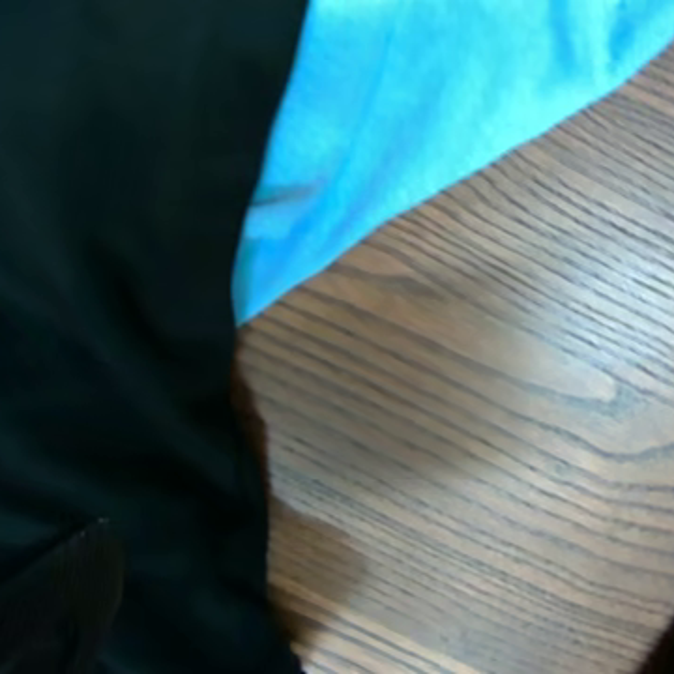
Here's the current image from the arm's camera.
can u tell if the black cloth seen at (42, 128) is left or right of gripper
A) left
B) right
A
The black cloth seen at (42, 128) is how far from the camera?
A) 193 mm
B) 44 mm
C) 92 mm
A
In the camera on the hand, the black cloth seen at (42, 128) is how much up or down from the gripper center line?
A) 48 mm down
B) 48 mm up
B
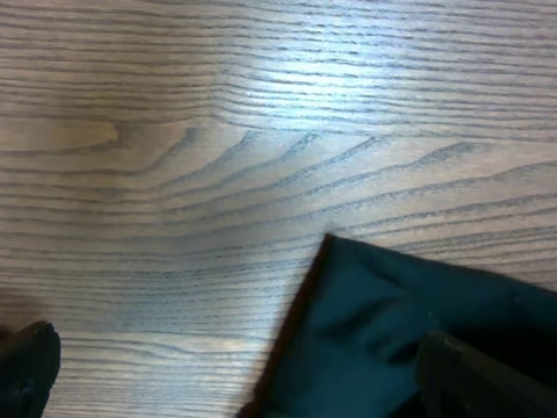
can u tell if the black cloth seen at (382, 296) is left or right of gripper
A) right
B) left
A
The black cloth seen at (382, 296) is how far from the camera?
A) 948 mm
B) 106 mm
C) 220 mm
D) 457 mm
C
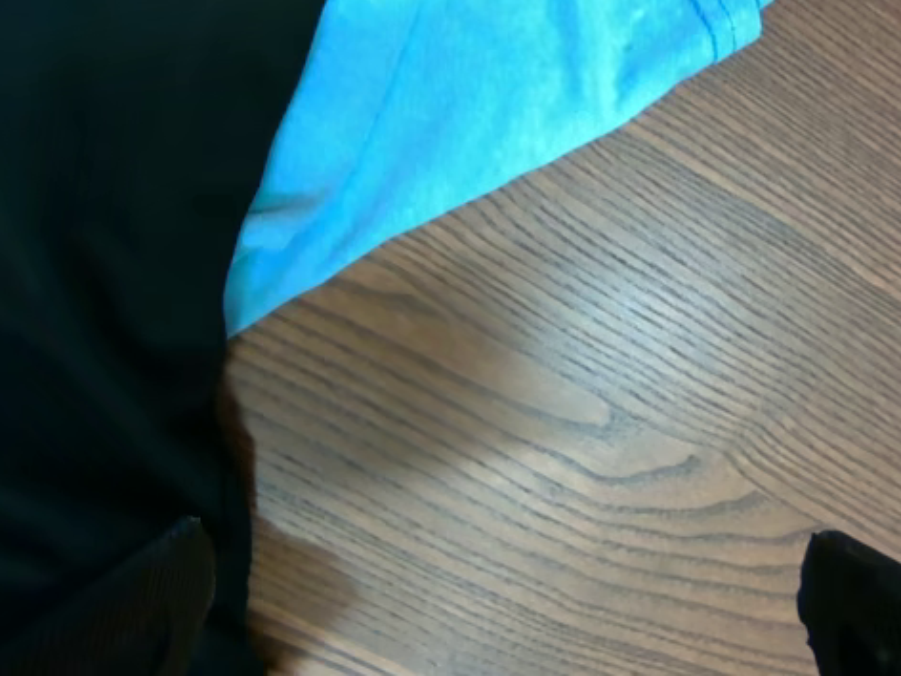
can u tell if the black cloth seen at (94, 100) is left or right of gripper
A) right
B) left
B
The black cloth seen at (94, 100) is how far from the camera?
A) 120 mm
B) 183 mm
B
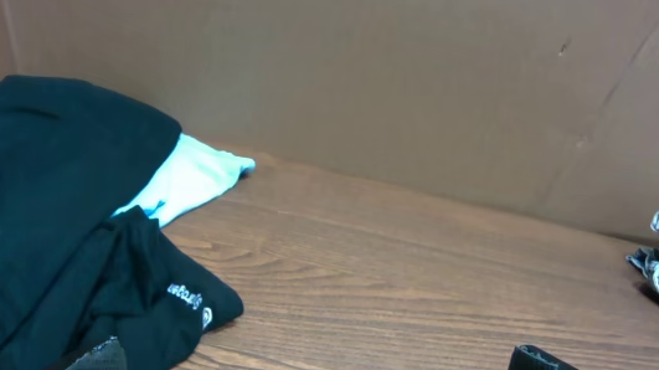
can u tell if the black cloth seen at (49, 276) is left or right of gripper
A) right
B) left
B
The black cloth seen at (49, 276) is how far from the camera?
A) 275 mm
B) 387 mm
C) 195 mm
A
